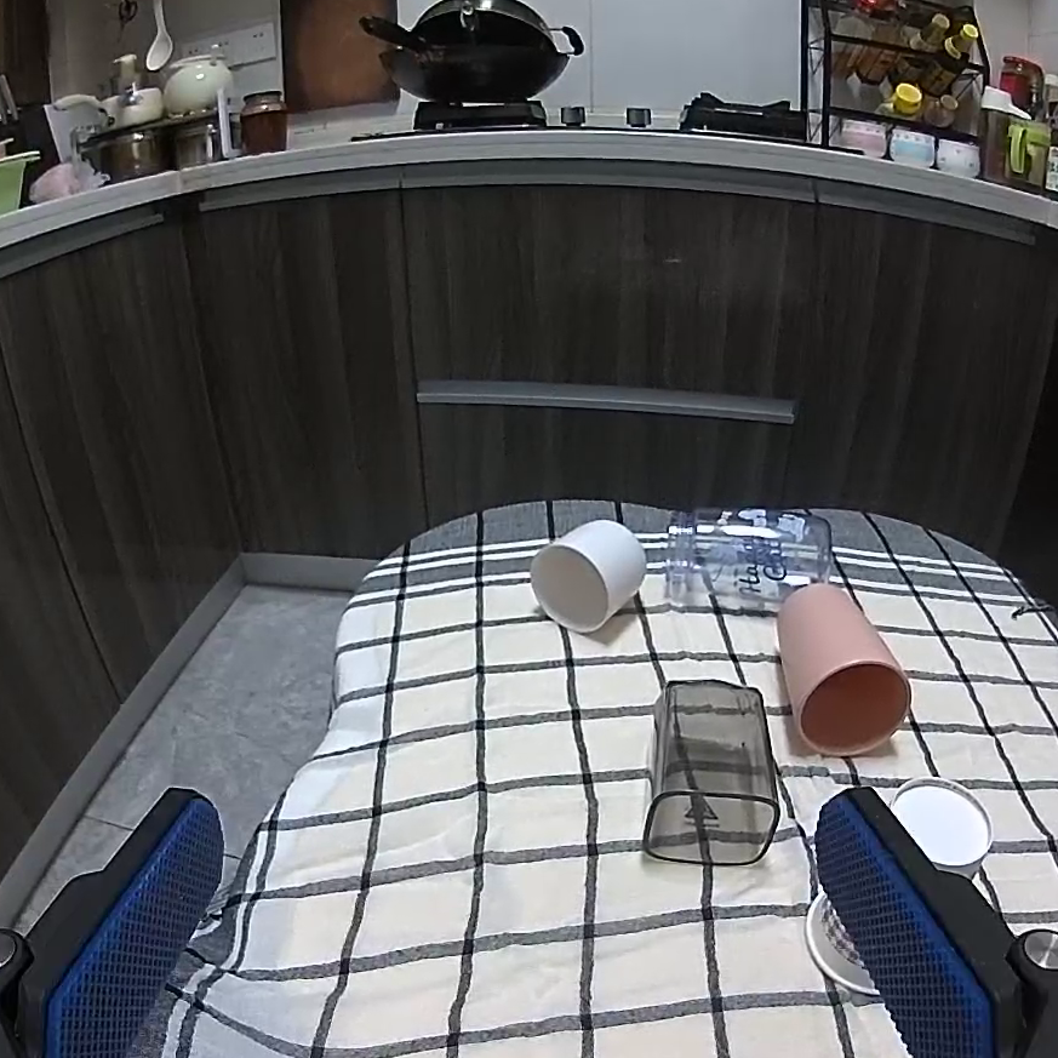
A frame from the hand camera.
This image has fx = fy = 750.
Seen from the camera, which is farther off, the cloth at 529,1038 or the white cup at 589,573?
It would be the white cup.
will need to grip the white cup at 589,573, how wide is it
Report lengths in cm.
Looks like 8.5 cm.
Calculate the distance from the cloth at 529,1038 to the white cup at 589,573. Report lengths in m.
Roughly 0.309 m in a straight line.
